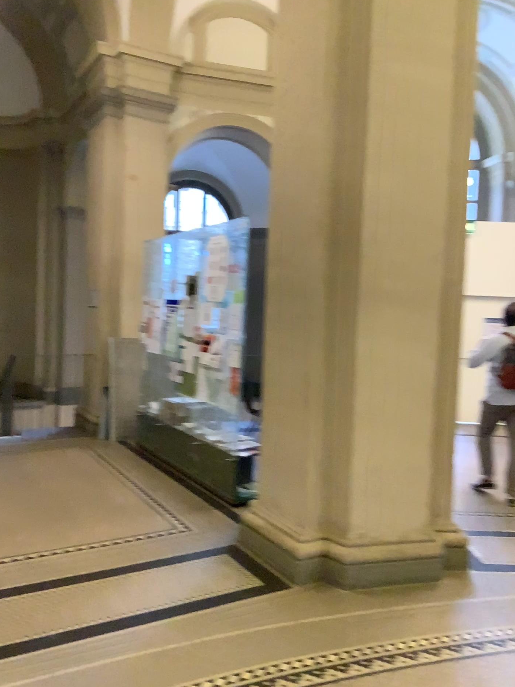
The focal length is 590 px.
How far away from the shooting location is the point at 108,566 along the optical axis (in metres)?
3.59

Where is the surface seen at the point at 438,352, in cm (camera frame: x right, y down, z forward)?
(119, 6, 385)

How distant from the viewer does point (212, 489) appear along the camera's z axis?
4.92 meters

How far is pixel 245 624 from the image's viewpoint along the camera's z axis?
301cm

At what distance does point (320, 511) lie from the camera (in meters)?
3.62

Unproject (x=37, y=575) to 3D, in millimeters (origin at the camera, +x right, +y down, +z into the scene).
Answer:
(-1286, 1350, 3452)

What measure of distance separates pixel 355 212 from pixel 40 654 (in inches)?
111

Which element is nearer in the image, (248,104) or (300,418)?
(300,418)

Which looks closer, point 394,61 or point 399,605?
point 399,605

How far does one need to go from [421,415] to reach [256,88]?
248 cm

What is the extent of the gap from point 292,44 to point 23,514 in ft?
12.3

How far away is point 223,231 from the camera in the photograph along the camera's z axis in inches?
192

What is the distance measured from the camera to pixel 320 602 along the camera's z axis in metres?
3.27

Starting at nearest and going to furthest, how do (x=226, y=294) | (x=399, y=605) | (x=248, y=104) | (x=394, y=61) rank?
(x=399, y=605)
(x=394, y=61)
(x=248, y=104)
(x=226, y=294)

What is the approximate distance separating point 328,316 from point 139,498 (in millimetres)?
2351

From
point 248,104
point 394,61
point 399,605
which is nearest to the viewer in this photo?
point 399,605

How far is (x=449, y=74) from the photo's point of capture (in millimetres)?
3721

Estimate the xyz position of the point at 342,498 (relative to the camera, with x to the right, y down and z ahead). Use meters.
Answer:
(0.52, 0.94, 3.59)

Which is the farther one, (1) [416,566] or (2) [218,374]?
(2) [218,374]

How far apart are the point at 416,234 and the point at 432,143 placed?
59 cm

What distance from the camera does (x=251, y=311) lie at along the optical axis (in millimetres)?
4224

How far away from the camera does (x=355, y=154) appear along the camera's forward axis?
3478 millimetres

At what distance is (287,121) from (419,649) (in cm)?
299
